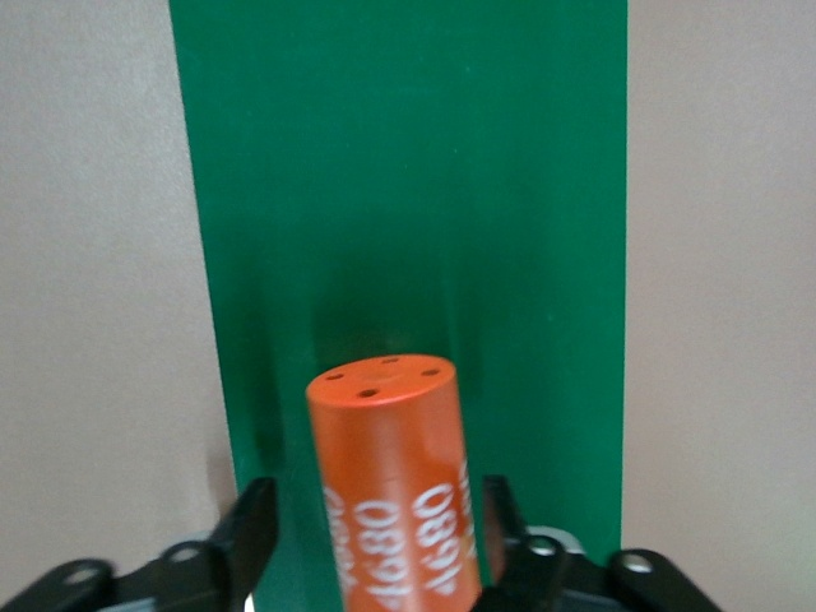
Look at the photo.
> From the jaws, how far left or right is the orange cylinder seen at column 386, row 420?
I'd say 0.4 cm right.
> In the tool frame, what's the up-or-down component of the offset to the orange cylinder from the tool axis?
The orange cylinder is 3.9 cm up.
